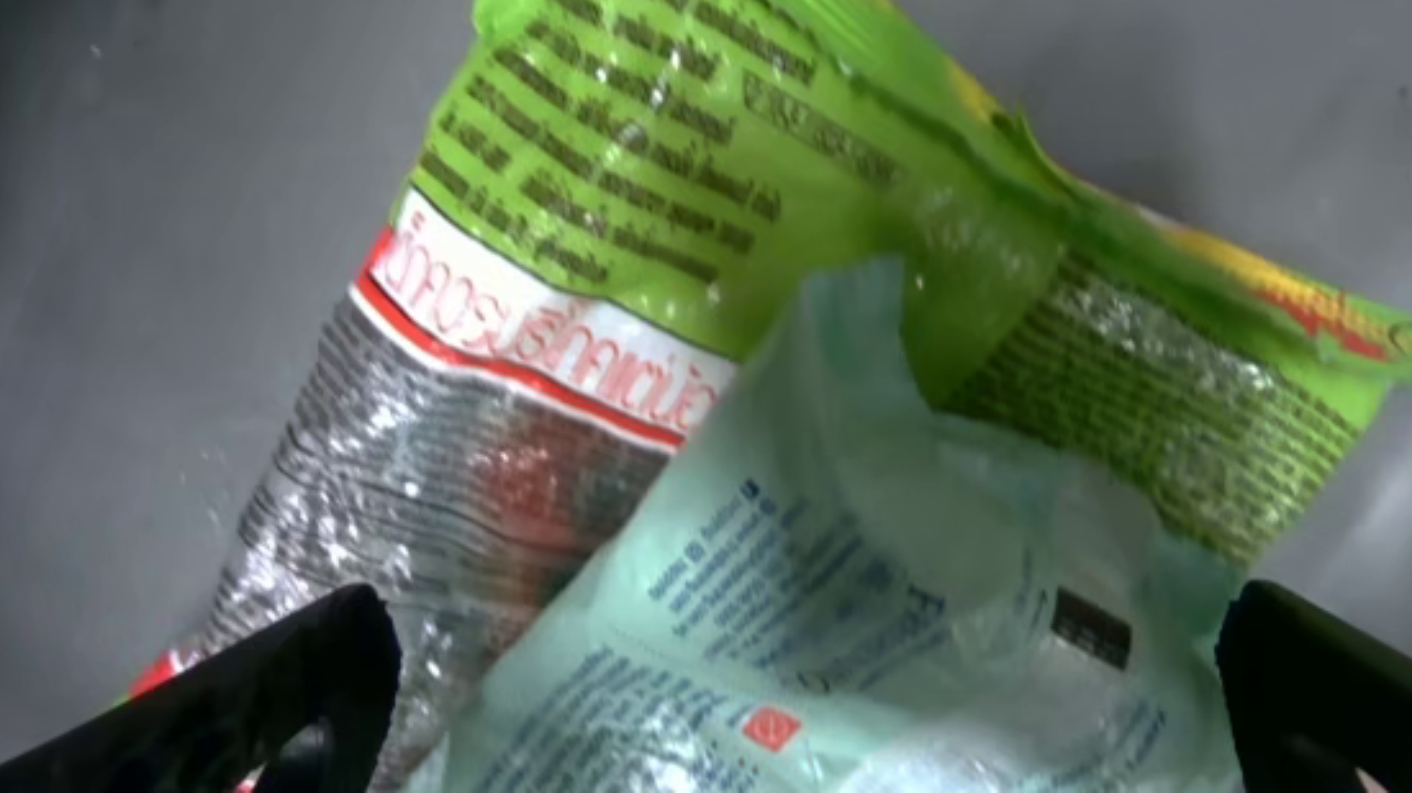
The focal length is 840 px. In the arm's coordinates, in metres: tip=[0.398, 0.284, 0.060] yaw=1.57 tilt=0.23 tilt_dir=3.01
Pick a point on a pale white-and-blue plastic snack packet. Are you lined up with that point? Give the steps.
Pale white-and-blue plastic snack packet: pixel (889, 609)
Spot straight below the gripper: (805, 628)
Gap right in the picture ≈ 0.008 m
Gap up in the picture ≈ 0.009 m
Picture right, in the arm's axes = (cos(yaw), sin(yaw)) = (cos(1.57), sin(1.57)) = (0.001, 1.000)
Picture up, in the arm's axes = (-sin(yaw), cos(yaw)) = (-1.000, 0.001)
Move = gap right · picture right + gap up · picture up = 0.008 · (0.001, 1.000) + 0.009 · (-1.000, 0.001) = (-0.009, 0.008) m
Goal = tip + move = (0.398, 0.284) + (-0.009, 0.008) = (0.389, 0.292) m
Distance to move = √((-0.009)² + 0.008²) = 0.012 m
Lined up (within 0.02 m)? 0.012 < 0.02, so yes
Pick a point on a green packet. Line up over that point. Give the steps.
Green packet: pixel (815, 168)
Spot straight below the gripper: (805, 628)
Gap right in the picture ≈ 0.001 m
Gap up in the picture ≈ 0.052 m
Picture right, in the arm's axes = (cos(yaw), sin(yaw)) = (cos(1.57), sin(1.57)) = (0.001, 1.000)
Picture up, in the arm's axes = (-sin(yaw), cos(yaw)) = (-1.000, 0.001)
Move = gap right · picture right + gap up · picture up = 0.001 · (0.001, 1.000) + 0.052 · (-1.000, 0.001) = (-0.052, 0.001) m
Goal = tip + move = (0.398, 0.284) + (-0.052, 0.001) = (0.346, 0.285) m
Distance to move = √((-0.052)² + 0.001²) = 0.052 m
Lined up before moving (within 0.02 m)? 0.052 ≥ 0.02, so no
